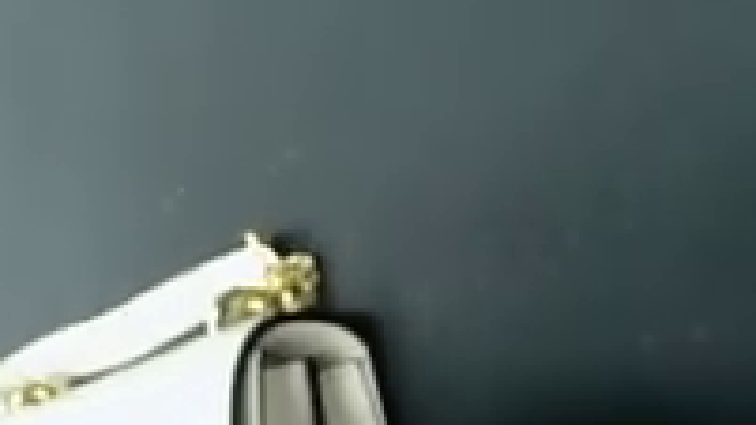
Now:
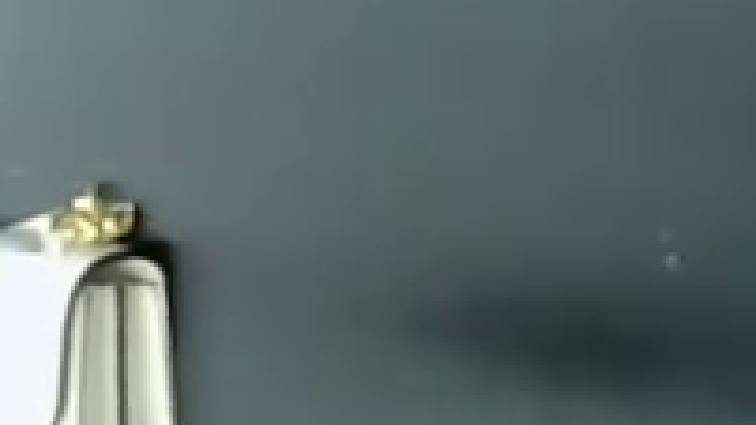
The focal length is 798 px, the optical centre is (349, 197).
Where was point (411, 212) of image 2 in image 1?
[649, 150]
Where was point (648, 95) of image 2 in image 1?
out of view
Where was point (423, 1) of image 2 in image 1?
out of view
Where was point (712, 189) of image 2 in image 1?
out of view
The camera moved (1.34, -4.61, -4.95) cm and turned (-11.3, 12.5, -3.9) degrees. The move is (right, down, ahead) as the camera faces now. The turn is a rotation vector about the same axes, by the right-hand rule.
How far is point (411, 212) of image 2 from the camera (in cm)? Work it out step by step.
Same point in image 1: (649, 150)
Lens distortion: too large to triangulate
Estimated depth ≈ 22.6 cm
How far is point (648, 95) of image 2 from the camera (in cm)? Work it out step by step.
Same point in image 1: out of view, so can't triangulate
Estimated depth ≈ 19.2 cm
